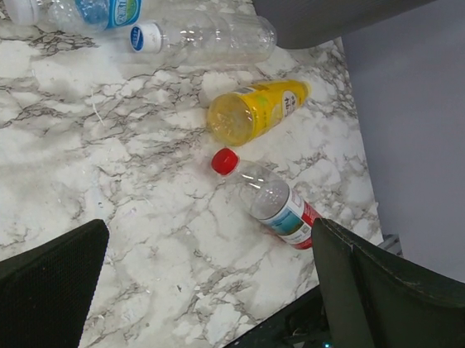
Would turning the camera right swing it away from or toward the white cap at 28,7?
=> Away from
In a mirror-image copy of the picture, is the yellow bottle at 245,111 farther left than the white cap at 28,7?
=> Yes
